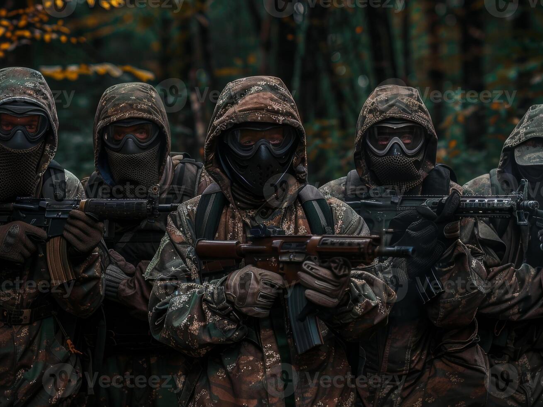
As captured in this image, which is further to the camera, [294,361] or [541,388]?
[541,388]

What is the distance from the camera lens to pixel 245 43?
20.6 metres

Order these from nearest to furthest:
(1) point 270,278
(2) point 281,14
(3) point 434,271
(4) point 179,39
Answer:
1. (1) point 270,278
2. (3) point 434,271
3. (2) point 281,14
4. (4) point 179,39

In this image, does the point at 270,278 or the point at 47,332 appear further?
the point at 47,332

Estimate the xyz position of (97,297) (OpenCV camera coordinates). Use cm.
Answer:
(-132, 72, 575)

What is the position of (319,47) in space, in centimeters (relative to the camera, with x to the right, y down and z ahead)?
(83, -274, 1331)

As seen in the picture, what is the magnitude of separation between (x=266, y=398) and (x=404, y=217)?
2.11m

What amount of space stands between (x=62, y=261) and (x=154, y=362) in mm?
1341

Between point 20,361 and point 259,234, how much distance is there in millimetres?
2396

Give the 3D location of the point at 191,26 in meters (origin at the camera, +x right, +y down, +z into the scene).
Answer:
(-1.61, -3.54, 15.21)

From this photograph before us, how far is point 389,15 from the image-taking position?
14.1 metres

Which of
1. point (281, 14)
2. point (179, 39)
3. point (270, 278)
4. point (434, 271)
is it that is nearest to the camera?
point (270, 278)

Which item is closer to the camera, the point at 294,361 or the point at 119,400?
the point at 294,361

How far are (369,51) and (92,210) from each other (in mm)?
10934

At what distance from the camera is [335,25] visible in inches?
582

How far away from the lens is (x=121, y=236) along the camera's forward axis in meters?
6.44

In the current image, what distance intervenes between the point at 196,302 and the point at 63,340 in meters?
1.91

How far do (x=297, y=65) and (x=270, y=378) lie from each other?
11018 millimetres

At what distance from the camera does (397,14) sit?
16032 millimetres

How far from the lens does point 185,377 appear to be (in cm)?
493

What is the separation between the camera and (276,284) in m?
4.42

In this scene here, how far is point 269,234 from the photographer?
456cm

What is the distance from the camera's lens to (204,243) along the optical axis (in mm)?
4548
